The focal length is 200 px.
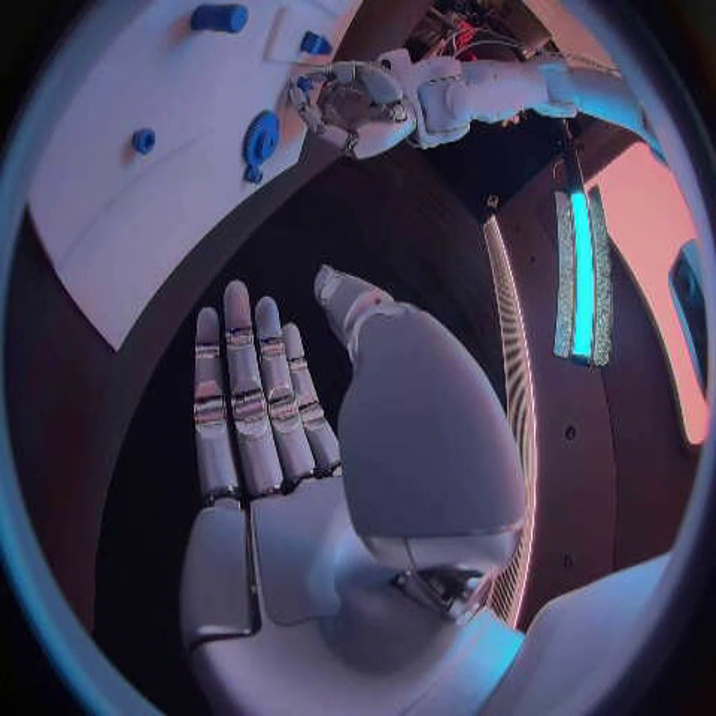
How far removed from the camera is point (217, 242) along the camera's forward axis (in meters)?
0.23

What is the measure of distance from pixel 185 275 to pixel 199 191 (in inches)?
3.66

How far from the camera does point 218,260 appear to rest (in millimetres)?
257

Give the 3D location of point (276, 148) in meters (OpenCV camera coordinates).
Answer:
(-0.111, -0.246, 0.219)

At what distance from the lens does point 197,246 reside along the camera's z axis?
7.62 inches

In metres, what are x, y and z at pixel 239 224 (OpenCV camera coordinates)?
(-0.183, -0.173, 0.267)

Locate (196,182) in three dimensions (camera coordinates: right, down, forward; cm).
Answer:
(-15.2, -13.6, 12.9)

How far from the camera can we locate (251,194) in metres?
0.25

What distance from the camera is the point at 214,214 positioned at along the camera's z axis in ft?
0.60

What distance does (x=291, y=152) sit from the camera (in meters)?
0.26

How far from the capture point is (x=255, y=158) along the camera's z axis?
0.593 feet

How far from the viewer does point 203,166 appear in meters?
0.13

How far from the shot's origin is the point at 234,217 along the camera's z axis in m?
0.24
